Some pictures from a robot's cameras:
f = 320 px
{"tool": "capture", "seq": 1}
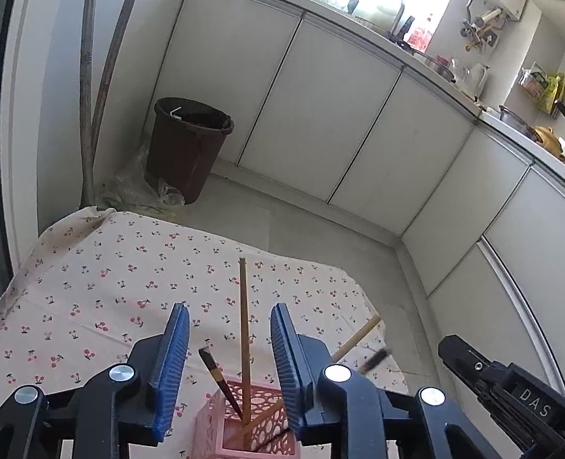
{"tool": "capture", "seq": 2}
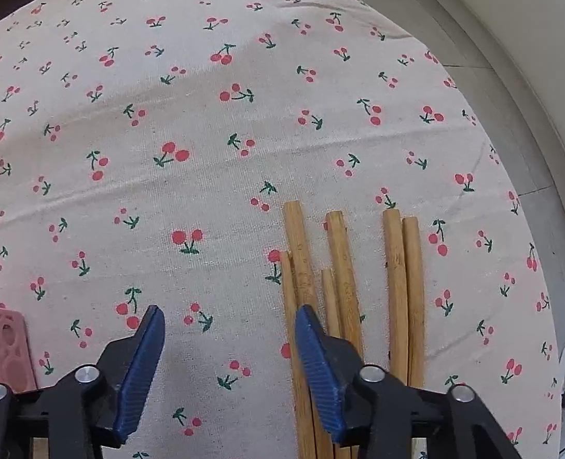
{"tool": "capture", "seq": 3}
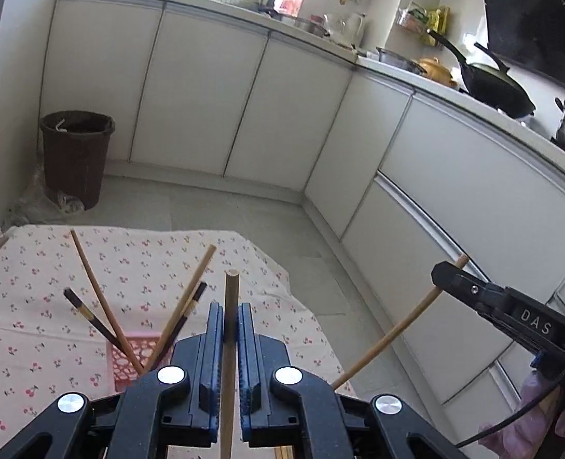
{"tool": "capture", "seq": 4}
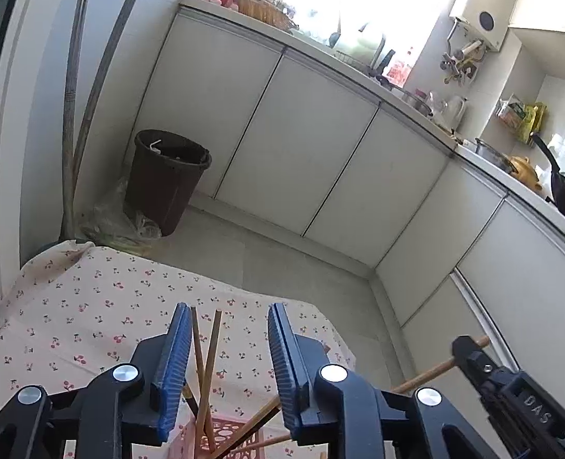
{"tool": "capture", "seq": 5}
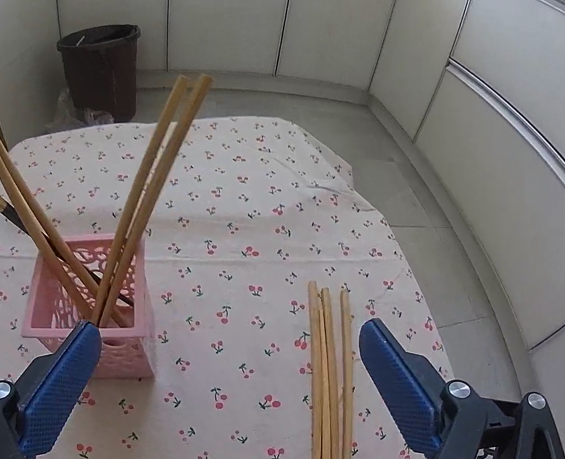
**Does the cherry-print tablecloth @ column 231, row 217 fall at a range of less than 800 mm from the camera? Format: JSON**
{"result": true}

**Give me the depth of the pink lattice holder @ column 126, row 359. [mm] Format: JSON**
{"result_mm": 188}

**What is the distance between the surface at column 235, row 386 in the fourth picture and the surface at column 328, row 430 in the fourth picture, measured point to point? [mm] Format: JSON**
{"result_mm": 390}

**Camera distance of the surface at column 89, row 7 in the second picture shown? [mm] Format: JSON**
{"result_mm": 177}

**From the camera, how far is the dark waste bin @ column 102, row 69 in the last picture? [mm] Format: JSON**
{"result_mm": 696}

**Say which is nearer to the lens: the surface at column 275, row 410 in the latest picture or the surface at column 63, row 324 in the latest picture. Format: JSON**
{"result": "surface at column 63, row 324 in the latest picture"}

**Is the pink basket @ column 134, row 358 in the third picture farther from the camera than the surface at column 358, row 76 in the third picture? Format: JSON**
{"result": false}

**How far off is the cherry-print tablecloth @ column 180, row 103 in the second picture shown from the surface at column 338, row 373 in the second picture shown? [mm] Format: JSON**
{"result_mm": 144}

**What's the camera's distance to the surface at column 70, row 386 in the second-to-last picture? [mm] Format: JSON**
{"result_mm": 284}

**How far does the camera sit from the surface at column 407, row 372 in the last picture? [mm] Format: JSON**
{"result_mm": 81}

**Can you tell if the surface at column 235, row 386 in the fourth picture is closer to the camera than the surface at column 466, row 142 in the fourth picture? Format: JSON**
{"result": true}

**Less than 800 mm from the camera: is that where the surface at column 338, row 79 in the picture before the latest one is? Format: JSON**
{"result": false}

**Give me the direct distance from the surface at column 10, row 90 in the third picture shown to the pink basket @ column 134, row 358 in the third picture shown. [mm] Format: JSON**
{"result_mm": 872}

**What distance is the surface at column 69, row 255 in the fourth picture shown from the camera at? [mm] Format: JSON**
{"result_mm": 456}

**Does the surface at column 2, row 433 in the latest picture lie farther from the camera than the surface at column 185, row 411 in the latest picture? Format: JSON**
{"result": false}

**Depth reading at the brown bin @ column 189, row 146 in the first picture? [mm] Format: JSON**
{"result_mm": 878}

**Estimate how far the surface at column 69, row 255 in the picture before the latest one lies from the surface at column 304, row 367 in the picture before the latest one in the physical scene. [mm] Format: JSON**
{"result_mm": 520}

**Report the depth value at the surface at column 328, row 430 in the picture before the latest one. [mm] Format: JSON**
{"result_mm": 69}

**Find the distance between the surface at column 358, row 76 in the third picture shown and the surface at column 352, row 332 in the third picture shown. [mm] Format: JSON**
{"result_mm": 995}

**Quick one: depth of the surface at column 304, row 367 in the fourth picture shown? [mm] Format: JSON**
{"result_mm": 87}

